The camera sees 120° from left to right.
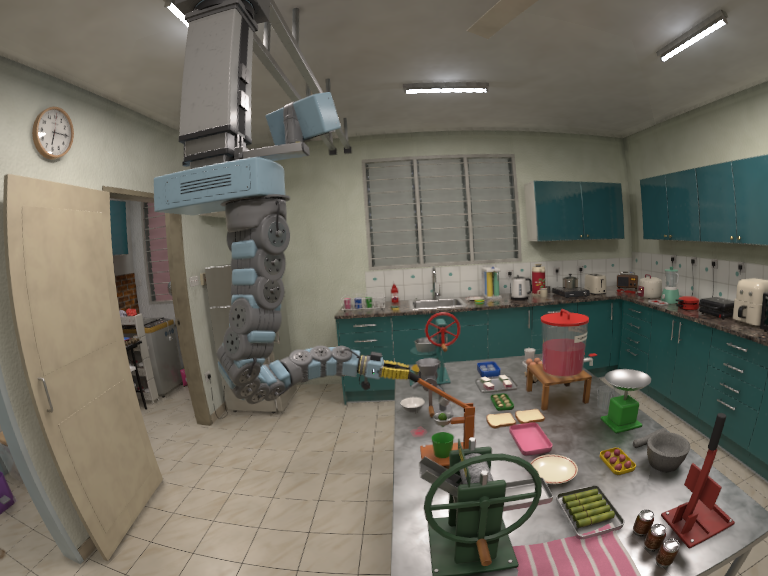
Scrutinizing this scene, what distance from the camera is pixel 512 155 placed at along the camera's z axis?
11.900 feet

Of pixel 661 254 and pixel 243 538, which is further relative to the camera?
pixel 661 254

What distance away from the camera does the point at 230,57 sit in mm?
750

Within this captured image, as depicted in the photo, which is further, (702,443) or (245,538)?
(702,443)

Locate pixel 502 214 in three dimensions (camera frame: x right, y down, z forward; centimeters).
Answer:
(128.9, -79.9, 379.6)

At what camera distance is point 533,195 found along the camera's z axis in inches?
135.22

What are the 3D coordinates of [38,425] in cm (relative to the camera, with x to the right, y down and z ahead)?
(-174.4, 69.4, 116.9)

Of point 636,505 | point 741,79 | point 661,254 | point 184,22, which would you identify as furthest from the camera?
point 661,254

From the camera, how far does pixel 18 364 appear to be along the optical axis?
1.114 meters

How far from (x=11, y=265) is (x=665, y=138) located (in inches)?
198.25

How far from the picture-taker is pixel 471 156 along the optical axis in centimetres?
364.9

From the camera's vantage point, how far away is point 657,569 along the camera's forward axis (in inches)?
20.12

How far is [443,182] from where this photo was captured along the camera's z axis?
148.80 inches

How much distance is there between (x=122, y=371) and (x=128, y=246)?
273.2 cm

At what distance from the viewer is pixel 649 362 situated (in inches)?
106.18

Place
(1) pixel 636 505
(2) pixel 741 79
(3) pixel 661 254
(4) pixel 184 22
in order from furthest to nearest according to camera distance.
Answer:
(3) pixel 661 254 > (2) pixel 741 79 > (4) pixel 184 22 > (1) pixel 636 505

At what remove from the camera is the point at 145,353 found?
338.2 cm

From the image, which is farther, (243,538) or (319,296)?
(319,296)

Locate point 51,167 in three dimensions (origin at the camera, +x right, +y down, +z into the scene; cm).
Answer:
(-182.1, -66.0, 134.4)

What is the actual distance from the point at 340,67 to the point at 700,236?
3.075 meters

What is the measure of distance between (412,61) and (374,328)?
225.3 cm

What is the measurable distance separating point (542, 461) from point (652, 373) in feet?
8.066

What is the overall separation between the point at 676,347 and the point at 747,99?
2138 mm
